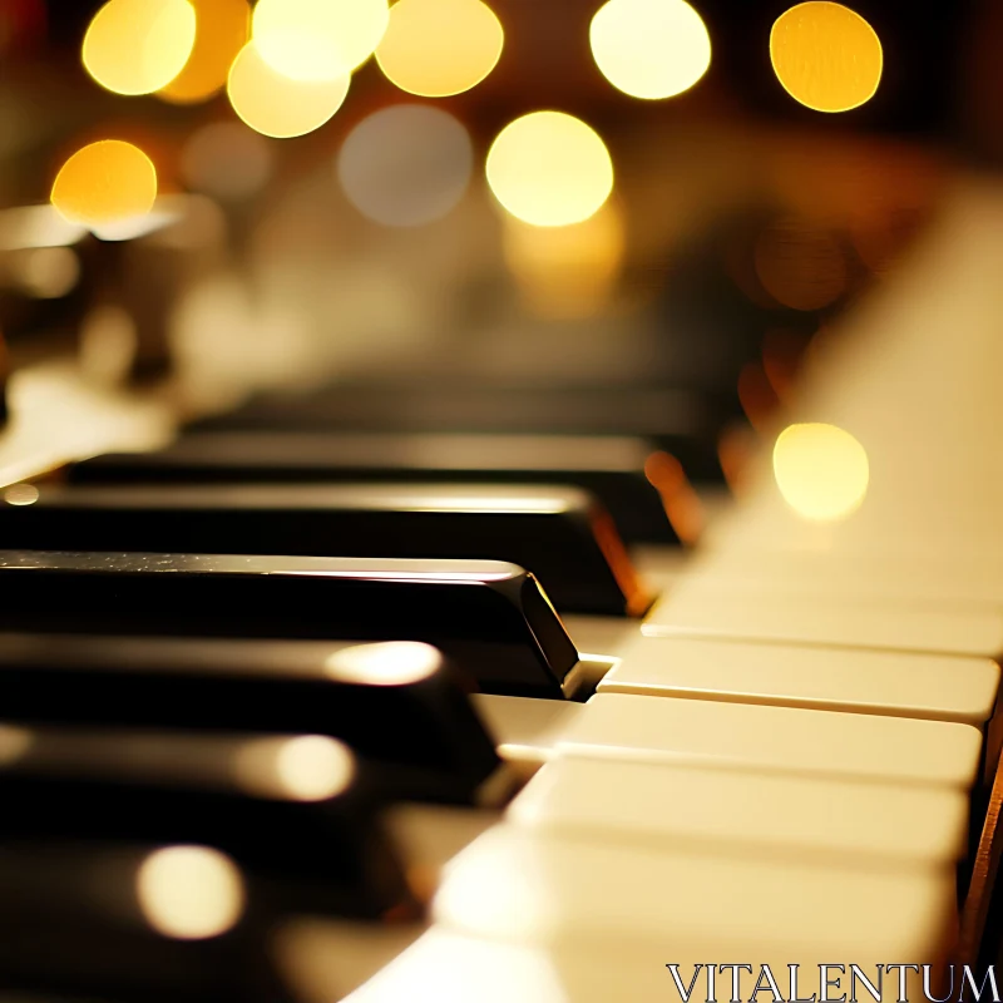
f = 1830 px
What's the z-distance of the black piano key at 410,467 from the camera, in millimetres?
Around 260 millimetres.
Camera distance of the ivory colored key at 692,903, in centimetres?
The camera is 17.0 centimetres from the ivory colored key at 692,903.
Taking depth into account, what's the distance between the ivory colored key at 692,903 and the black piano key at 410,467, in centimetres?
10.5 centimetres or so.
